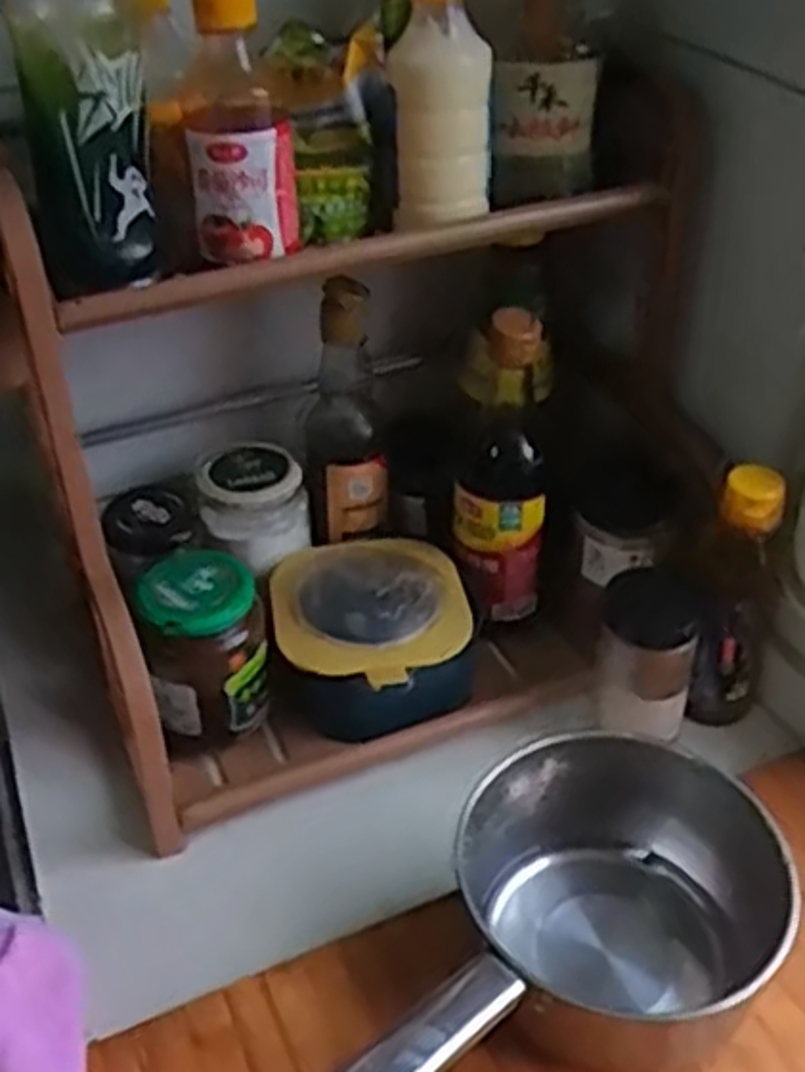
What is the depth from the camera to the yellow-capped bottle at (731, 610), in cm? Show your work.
Edge pixels: (748, 464), (708, 726)
Real size parallel to the image plane ≈ 15.9 cm
Size in the image = sqrt((748 - 708)^2 + (726 - 464)^2) = 265 px
Focal length ≈ 1140 px
Distance = focal length * real size / size in the image = 1140 * 15.9 / 265 = 68.4 cm
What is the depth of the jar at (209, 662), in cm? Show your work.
Edge pixels: (181, 549), (229, 743)
Real size parallel to the image plane ≈ 11.5 cm
Size in the image = sqrt((229 - 181)^2 + (743 - 549)^2) = 200 px
Distance = focal length * real size / size in the image = 1140 * 11.5 / 200 = 65.5 cm
